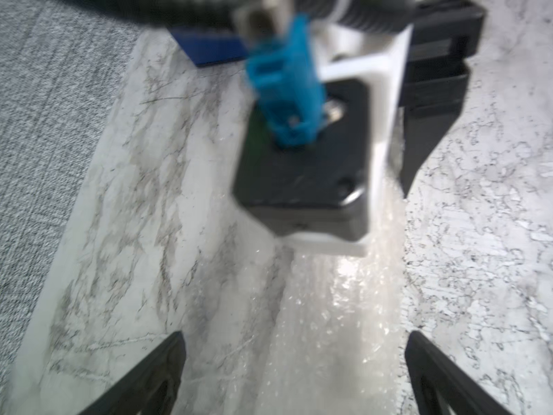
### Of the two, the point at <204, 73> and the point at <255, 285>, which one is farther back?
It's the point at <204, 73>.

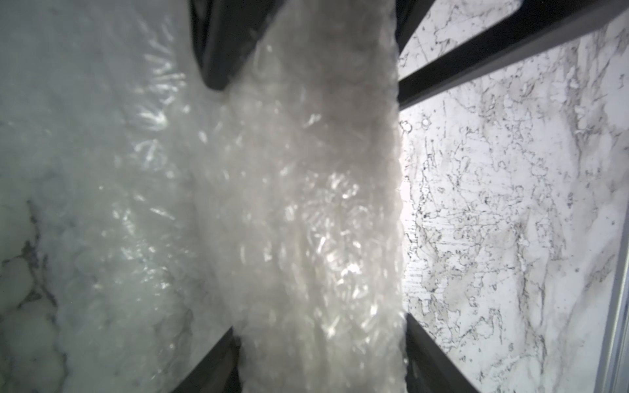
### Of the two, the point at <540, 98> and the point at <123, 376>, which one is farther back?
It's the point at <540, 98>.

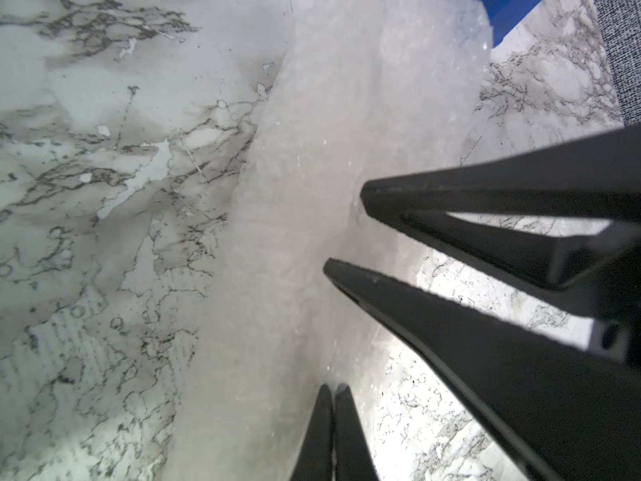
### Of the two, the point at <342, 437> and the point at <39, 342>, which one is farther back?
It's the point at <39, 342>.

